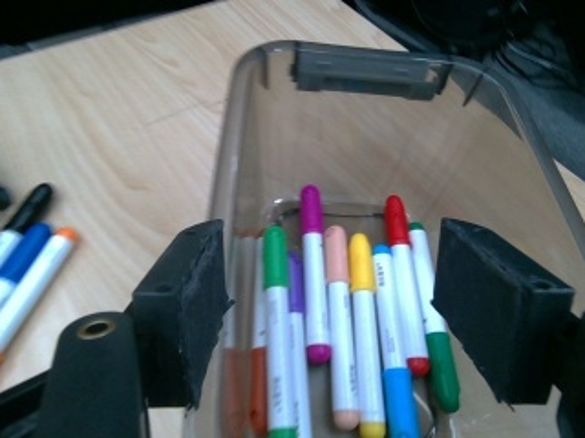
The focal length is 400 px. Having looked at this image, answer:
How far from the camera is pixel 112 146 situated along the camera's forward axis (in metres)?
0.34

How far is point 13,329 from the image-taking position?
0.794ft

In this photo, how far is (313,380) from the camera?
24.9 centimetres

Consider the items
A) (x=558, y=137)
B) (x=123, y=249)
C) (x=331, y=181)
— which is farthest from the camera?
(x=558, y=137)

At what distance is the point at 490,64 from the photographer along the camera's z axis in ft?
5.18

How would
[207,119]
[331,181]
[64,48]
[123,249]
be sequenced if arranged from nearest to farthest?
[123,249] → [331,181] → [207,119] → [64,48]

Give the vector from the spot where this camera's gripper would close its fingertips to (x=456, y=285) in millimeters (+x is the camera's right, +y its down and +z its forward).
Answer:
(28, 9, -21)

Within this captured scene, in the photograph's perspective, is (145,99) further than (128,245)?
Yes

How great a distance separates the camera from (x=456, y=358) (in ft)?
0.84

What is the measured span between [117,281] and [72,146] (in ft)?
0.46

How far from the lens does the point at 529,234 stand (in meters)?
0.20

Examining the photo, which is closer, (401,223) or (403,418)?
(403,418)

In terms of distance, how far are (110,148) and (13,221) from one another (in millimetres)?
97

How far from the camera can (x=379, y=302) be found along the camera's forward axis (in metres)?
0.27

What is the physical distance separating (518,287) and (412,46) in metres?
1.67

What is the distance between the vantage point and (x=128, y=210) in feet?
1.01

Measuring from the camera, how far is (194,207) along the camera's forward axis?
31.6 cm

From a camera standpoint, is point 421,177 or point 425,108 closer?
point 425,108

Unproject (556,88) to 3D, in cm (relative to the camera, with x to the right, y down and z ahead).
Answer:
(103.8, -51.3, 153.6)

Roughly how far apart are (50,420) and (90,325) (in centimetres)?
1.9

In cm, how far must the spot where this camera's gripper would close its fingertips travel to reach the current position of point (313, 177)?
20.7

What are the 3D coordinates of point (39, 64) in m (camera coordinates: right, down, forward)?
(-0.250, -0.153, 0.392)

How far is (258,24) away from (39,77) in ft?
0.78

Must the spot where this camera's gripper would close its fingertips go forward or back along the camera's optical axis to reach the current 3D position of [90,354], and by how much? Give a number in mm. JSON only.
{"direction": "back", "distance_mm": 52}

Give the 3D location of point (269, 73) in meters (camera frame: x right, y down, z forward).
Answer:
(-0.013, -0.086, 0.235)

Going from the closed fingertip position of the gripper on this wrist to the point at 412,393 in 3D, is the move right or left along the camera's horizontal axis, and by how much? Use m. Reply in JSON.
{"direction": "right", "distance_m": 0.061}

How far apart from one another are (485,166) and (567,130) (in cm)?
147.5
